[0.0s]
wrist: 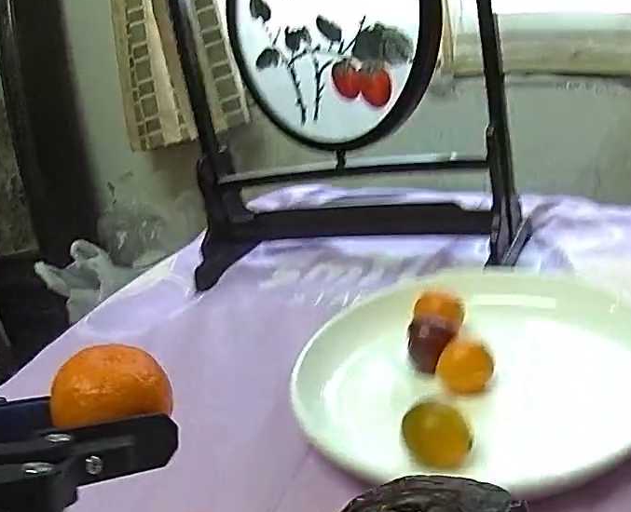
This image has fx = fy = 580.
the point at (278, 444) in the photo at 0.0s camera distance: 36 centimeters
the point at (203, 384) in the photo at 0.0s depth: 46 centimeters
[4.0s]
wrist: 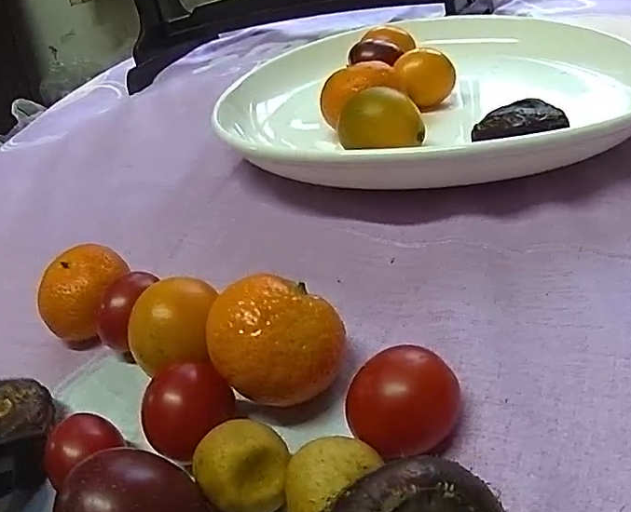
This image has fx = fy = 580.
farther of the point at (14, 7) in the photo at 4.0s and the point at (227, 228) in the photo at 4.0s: the point at (14, 7) in the photo at 4.0s
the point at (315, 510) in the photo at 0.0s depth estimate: 30 centimeters
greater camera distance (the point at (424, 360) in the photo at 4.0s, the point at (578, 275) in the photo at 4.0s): the point at (578, 275) in the photo at 4.0s
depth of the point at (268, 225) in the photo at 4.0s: 27 centimeters
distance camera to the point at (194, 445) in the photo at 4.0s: 15 centimeters
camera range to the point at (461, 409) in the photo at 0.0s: 35 centimeters
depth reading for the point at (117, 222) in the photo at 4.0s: 32 centimeters
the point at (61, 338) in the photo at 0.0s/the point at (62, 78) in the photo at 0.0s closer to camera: the point at (61, 338) in the photo at 0.0s
